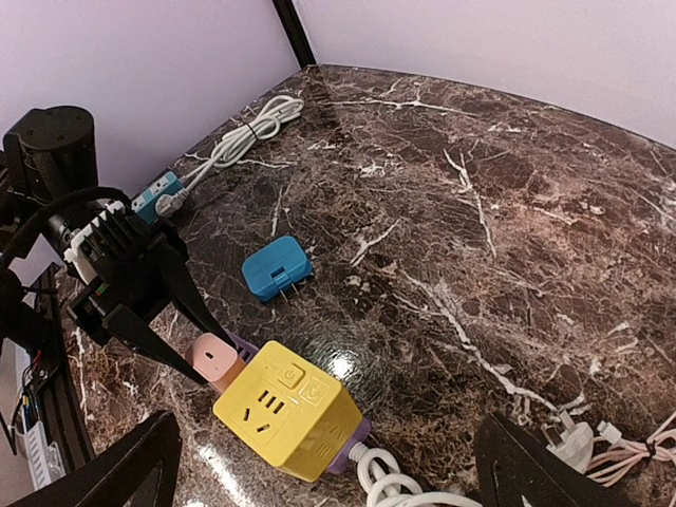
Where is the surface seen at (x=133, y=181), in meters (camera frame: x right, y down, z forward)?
(-0.390, -0.148, 0.647)

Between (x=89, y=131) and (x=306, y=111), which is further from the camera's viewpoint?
(x=306, y=111)

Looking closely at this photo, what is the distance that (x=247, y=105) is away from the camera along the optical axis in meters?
0.747

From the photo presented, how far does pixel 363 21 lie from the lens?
58.3cm

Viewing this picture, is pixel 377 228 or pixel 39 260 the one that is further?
pixel 39 260

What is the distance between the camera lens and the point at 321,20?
65.6 centimetres

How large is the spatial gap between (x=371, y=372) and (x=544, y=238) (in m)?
0.200

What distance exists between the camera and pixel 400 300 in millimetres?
307

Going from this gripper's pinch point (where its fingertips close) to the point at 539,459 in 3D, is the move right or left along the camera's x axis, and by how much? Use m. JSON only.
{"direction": "right", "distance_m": 0.048}

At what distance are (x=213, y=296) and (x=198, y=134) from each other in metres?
0.460

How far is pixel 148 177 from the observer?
0.664 metres

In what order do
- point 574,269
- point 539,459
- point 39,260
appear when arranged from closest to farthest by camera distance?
point 539,459 → point 574,269 → point 39,260

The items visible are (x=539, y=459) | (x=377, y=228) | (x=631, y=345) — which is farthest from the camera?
(x=377, y=228)

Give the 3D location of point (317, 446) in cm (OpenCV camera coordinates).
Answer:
(-0.6, 10.5, 18.1)

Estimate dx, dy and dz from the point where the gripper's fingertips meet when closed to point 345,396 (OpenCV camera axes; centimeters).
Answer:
(0.9, 2.6, 9.5)

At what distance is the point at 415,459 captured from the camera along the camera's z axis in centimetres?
22.2

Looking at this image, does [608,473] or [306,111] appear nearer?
[608,473]

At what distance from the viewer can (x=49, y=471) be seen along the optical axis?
0.288m

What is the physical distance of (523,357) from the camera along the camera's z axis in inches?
9.45

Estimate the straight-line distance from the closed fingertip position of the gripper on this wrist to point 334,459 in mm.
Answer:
134

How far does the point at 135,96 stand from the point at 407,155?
0.517 m

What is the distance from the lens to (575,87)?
0.388m

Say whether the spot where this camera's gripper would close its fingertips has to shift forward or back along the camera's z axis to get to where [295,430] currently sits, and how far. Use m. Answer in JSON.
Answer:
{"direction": "forward", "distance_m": 0.079}

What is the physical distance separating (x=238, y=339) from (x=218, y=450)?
0.105m

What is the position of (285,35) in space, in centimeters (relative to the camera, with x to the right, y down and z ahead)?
(-9.8, -50.6, 72.9)

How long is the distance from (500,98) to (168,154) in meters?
0.617

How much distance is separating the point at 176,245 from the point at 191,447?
0.591 ft
